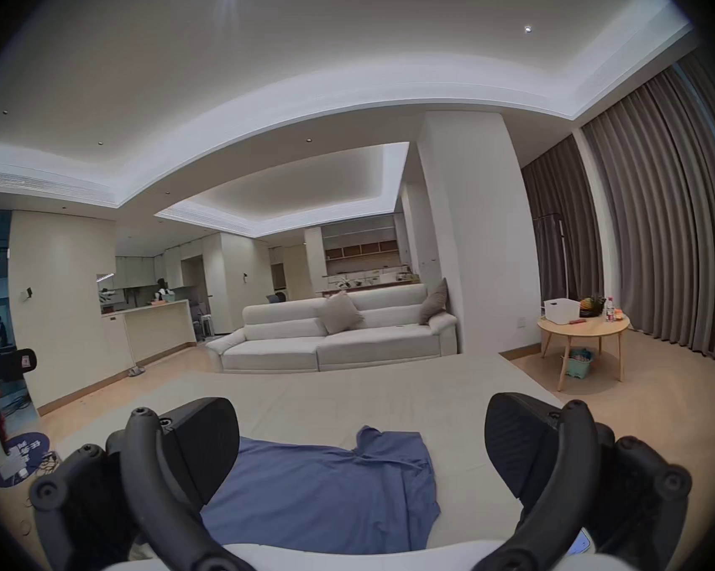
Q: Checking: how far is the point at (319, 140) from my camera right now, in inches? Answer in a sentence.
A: Measured from the camera, the point at (319, 140) is 84.2 in away.
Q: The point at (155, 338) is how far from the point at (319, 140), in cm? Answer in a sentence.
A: The 3D distance between the point at (319, 140) and the point at (155, 338) comes to 415.7 cm.
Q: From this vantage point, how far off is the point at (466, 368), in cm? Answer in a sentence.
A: The point at (466, 368) is at a depth of 99.2 cm.
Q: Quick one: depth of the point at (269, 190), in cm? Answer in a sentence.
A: The estimated depth of the point at (269, 190) from the camera is 393.2 cm.
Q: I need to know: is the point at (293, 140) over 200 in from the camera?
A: No
